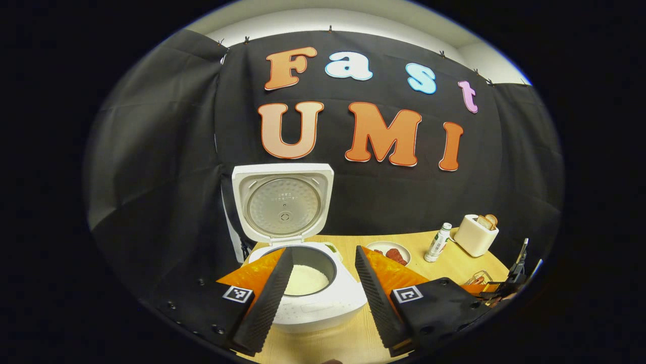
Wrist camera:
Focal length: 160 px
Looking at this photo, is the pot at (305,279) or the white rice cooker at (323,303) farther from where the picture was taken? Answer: The more distant is the pot.
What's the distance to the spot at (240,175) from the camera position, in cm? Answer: I'd say 31.9 centimeters.
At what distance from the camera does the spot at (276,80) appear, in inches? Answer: About 25.3 inches.
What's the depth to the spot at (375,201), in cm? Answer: Roughly 76.0 centimeters.
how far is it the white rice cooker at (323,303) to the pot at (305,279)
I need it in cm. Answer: Around 19.9 centimeters.
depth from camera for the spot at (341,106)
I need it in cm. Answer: It's roughly 64.6 centimeters from the lens.
